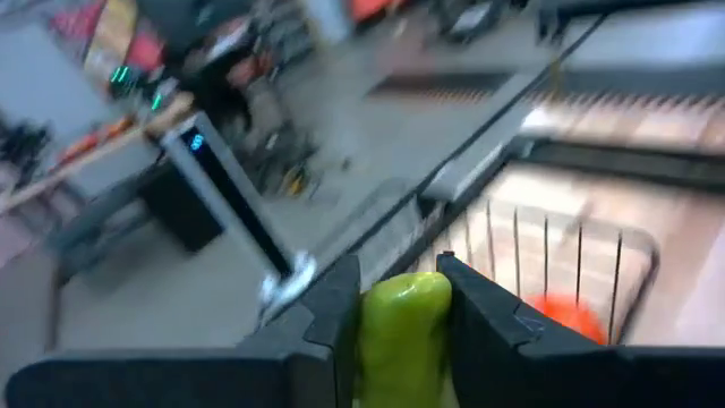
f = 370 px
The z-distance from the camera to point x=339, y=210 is 237 cm.
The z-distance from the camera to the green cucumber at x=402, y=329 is 8 cm.
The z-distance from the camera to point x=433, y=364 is 8 cm.
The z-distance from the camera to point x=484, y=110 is 266 cm.
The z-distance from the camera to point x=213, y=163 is 154 cm.
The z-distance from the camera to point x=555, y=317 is 31 cm.
